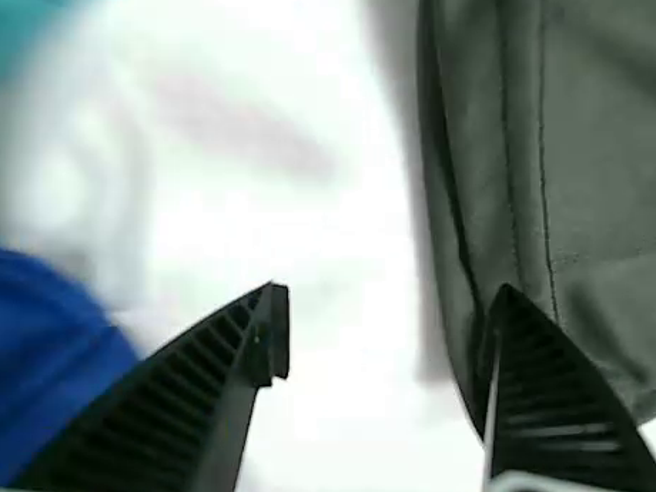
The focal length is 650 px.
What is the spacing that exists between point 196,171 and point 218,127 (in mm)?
11

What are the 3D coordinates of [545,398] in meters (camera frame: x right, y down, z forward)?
(0.032, 0.022, 0.098)

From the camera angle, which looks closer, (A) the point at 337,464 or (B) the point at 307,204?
(B) the point at 307,204

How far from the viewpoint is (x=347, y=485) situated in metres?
0.209

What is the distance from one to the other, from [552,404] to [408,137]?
5.6 cm

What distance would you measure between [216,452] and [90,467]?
0.018 m

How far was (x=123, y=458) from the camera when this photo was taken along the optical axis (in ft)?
0.284

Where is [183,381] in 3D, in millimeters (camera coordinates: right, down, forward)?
(-22, 21, 101)

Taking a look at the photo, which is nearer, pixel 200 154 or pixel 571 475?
pixel 571 475

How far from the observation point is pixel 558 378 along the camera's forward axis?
102 millimetres

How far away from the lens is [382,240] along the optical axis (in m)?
0.142

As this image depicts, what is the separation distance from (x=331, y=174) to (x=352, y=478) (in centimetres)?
11.6

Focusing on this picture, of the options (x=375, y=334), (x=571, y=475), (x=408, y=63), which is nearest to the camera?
(x=571, y=475)

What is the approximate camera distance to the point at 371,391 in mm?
176

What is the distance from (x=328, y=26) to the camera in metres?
0.109

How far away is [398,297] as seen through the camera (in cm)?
15.4

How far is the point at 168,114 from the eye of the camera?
11.5 cm

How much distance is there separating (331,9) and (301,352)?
86 mm

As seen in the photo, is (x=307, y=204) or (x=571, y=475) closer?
(x=571, y=475)

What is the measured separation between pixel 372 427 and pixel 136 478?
11.3cm

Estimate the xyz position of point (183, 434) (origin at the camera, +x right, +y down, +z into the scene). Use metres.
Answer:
(-0.020, 0.026, 0.091)

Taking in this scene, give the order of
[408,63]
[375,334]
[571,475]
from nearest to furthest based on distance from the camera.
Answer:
[571,475]
[408,63]
[375,334]

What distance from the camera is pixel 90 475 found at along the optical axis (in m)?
0.084
